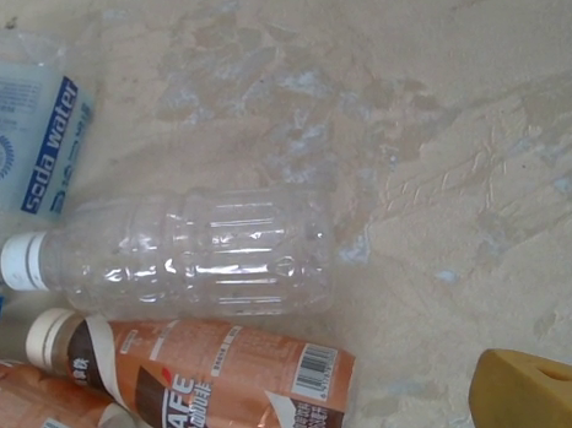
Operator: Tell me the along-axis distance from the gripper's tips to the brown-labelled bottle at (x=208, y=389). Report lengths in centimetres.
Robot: 7.3
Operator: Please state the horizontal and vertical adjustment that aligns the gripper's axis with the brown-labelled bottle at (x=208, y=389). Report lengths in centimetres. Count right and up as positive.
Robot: (-1.0, -8.8)
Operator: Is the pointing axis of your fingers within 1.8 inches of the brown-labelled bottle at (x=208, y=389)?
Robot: No.
